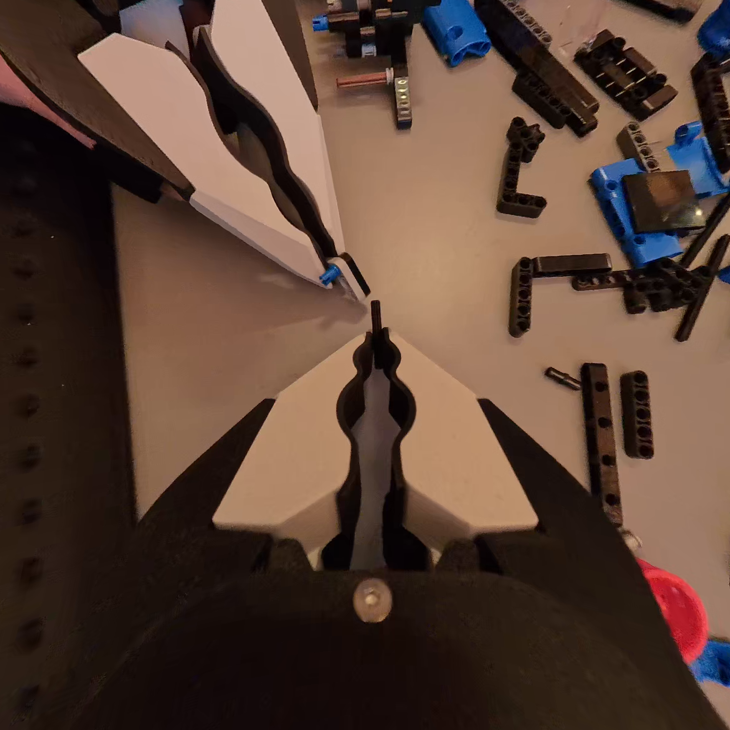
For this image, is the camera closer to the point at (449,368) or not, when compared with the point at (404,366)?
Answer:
No.
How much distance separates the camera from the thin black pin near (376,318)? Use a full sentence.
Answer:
In this image, the depth of the thin black pin near (376,318) is roughly 15.4 cm.
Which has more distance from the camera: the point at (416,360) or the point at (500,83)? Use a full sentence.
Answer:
Between the point at (500,83) and the point at (416,360), the more distant from the lens is the point at (500,83).
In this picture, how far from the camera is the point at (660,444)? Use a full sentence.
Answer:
The z-distance from the camera to the point at (660,444) is 14.8 cm.
